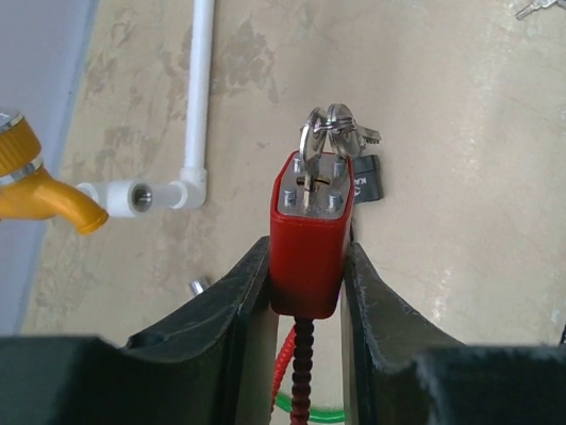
length estimate for the red lock @ [308, 214]	1.3 in.
the red lock @ [308, 214] grasp width	0.7 in.
